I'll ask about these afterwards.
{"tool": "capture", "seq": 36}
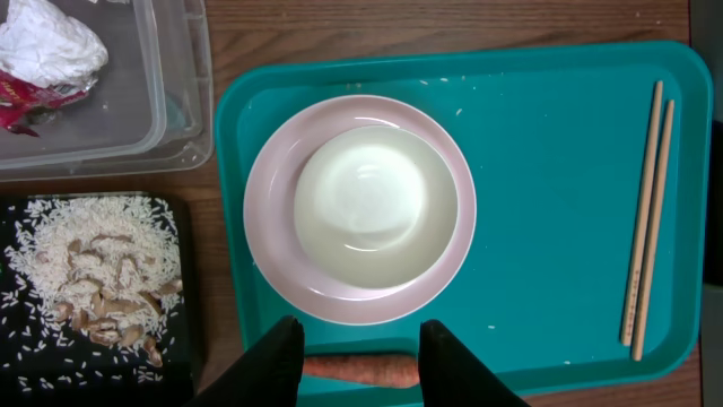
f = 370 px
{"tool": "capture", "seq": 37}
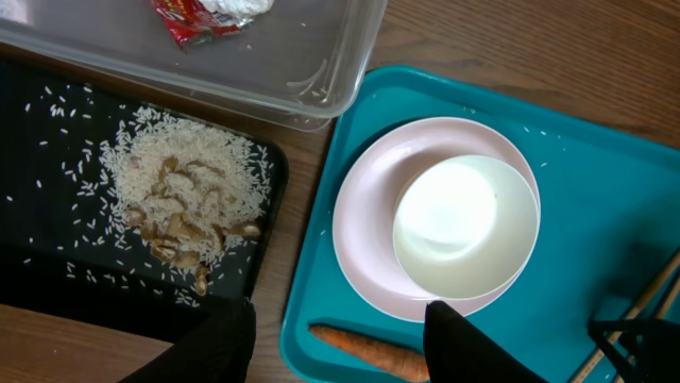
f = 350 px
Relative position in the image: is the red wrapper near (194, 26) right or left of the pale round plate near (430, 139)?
left
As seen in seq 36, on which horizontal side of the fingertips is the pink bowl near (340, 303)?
left
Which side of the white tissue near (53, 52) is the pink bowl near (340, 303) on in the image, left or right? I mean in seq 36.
right
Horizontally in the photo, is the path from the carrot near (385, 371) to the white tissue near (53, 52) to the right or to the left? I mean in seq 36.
left
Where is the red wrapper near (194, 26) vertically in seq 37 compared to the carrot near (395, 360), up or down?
up
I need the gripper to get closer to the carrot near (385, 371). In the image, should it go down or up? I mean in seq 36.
down
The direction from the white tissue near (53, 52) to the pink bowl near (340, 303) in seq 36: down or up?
down
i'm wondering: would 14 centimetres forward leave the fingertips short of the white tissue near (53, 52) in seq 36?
yes
